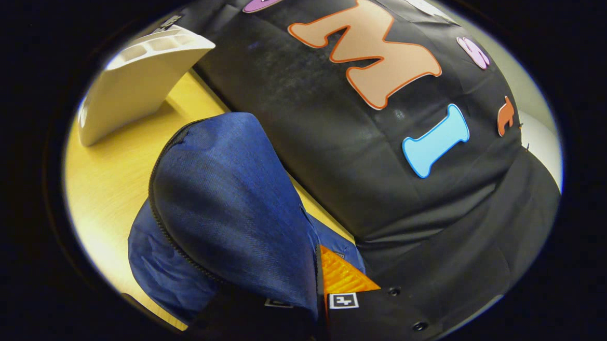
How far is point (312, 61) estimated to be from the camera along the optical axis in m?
0.346

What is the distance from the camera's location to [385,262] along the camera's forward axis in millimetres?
610

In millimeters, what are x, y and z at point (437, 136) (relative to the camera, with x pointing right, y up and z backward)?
(408, 128, -383)

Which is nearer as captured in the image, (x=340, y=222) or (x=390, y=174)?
(x=390, y=174)

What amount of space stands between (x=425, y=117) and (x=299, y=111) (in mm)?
367

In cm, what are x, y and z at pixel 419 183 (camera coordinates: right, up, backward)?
(38.1, -4.6, -45.5)

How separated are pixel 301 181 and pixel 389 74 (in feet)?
1.442

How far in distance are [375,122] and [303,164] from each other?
246 millimetres

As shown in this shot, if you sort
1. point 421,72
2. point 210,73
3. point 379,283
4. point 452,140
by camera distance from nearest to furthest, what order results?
point 421,72 → point 452,140 → point 210,73 → point 379,283

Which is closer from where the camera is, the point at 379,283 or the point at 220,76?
the point at 220,76

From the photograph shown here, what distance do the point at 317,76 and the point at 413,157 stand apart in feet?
1.237

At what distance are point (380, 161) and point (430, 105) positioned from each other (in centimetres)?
25.8

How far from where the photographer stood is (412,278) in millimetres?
488

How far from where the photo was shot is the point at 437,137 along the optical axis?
384mm

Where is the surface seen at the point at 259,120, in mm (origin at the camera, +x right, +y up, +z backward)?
(-127, 164, -452)

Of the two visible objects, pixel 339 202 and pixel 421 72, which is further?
pixel 339 202

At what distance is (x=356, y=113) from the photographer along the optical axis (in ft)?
1.316

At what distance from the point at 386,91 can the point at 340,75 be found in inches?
5.04

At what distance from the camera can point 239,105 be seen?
44.7 centimetres

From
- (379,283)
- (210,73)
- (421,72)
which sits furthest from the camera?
(379,283)

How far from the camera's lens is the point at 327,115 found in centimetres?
41.5

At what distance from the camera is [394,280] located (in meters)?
0.539

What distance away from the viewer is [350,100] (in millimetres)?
388
